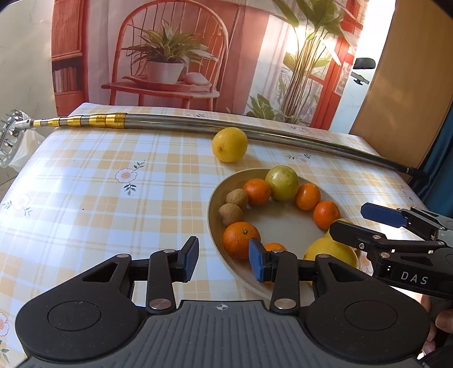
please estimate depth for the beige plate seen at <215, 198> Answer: 23.7 centimeters
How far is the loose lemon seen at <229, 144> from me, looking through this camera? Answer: 30.6 centimeters
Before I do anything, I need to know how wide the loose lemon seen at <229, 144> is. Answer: 5.6 centimeters
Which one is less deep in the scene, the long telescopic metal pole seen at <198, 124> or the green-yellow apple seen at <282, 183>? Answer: the green-yellow apple
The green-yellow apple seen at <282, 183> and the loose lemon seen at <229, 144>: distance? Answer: 9.9 centimeters
